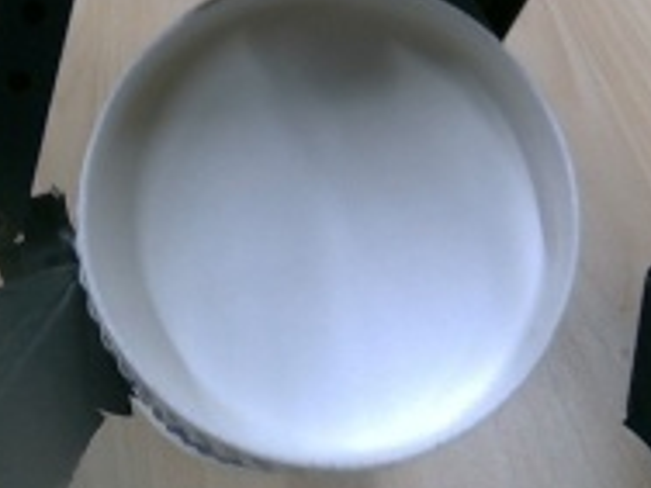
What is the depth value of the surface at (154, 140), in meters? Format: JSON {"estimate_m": 0.076}
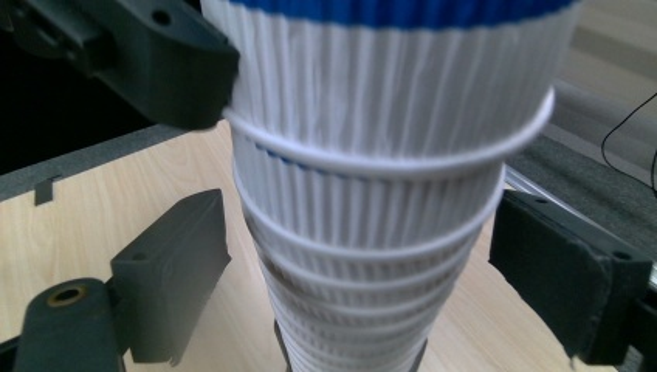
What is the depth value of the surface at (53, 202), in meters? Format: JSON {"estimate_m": 0.446}
